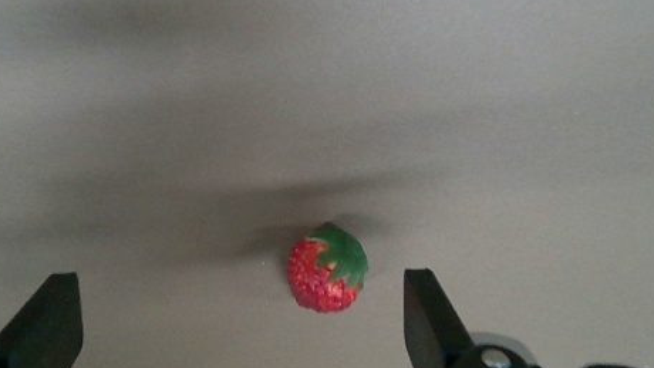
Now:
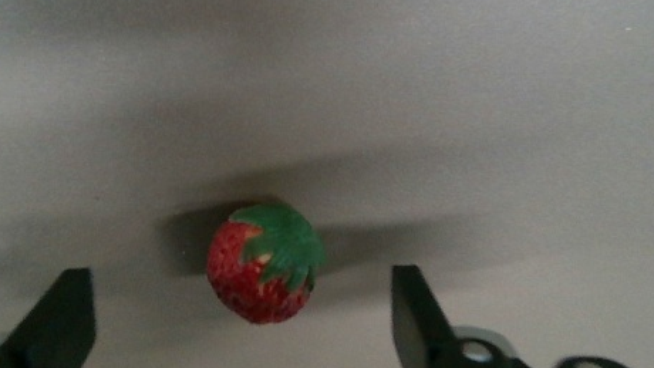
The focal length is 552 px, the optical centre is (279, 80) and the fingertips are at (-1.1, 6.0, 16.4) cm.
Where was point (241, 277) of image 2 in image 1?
[315, 279]
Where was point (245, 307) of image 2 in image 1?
[316, 300]
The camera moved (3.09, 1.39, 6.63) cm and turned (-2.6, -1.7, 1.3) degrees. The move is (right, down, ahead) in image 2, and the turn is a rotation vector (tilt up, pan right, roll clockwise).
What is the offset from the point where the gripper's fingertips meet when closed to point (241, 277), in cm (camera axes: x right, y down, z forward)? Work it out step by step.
Match in image 1: (315, 279)
Lens distortion: small
Without the rotation = (315, 279) rotated by (2.6, 1.7, -1.3) degrees = (335, 251)
Disparity in x = 335 − 241 = 94 px
Pixels from centre = 335 − 279 = 56 px
Depth = (focal length × move right − pixels from centre × move ahead) ÷ disparity = (552 × 3.09 − 56 × 6.63) ÷ 94 = (1705.68 − 371.28) ÷ 94 = 1334.4 ÷ 94 = 14.2 cm
Right of the camera = (x − centre x) × depth ÷ focal length = (241 − 279) × 14.2 ÷ 552 = -1.0 cm
Down from the camera = (y − centre y) × depth ÷ focal length = (277 − 80) × 14.2 ÷ 552 = 5.1 cm
Offset = (right, down, depth) − fingertips = (-1.0, 5.1, 14.2) − (-1.1, 6.0, 16.4) = (0.1, -0.9, -2.2) cm
Would the fingertips close on that exact spot? maybe
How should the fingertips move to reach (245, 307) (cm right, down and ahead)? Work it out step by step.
Match in image 1: (316, 300)
Lens distortion: small
Without the rotation = (316, 300) rotated by (2.6, 1.7, -1.3) degrees = (336, 271)
Disparity in x = 336 − 245 = 91 px
Pixels from centre = 336 − 279 = 57 px
Depth = (focal length × move right − pixels from centre × move ahead) ÷ disparity = (552 × 3.09 − 57 × 6.63) ÷ 91 = (1705.68 − 377.91) ÷ 91 = 1327.77 ÷ 91 = 14.6 cm
Right of the camera = (x − centre x) × depth ÷ focal length = (245 − 279) × 14.6 ÷ 552 = -0.9 cm
Down from the camera = (y − centre y) × depth ÷ focal length = (307 − 80) × 14.6 ÷ 552 = 6.0 cm
Offset = (right, down, depth) − fingertips = (-0.9, 6.0, 14.6) − (-1.1, 6.0, 16.4) = (0.2, 0.0, -1.8) cm
Would the fingertips close on that exact spot? yes
